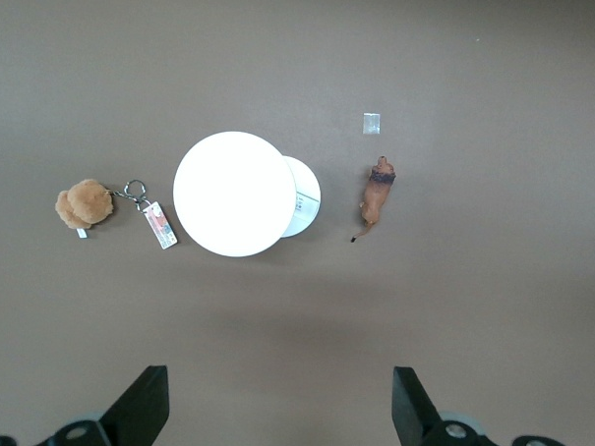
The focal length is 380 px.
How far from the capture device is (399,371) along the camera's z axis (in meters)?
0.14

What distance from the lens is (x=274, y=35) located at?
1.834 feet

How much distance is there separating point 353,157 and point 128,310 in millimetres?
426

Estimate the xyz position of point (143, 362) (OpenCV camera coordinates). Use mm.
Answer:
(-249, 224, 611)

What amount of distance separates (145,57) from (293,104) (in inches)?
9.02

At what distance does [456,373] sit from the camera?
594 mm

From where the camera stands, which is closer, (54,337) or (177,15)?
(177,15)

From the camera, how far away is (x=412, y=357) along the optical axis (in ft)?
1.95

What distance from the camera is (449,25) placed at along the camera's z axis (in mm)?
549

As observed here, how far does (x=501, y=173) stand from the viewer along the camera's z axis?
56.5 centimetres

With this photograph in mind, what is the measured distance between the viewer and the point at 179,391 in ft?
2.01

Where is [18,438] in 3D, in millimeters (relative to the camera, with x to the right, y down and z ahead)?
(-462, 358, 630)

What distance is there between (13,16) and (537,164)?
802mm

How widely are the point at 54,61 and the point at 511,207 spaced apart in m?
0.72

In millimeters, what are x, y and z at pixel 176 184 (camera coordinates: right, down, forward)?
(-113, -36, 360)

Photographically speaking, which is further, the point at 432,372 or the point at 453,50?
the point at 432,372

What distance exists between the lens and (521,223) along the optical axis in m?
0.57

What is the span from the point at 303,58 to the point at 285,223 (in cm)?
31.6

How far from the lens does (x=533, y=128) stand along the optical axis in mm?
558

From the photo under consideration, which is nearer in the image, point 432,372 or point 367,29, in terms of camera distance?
point 367,29
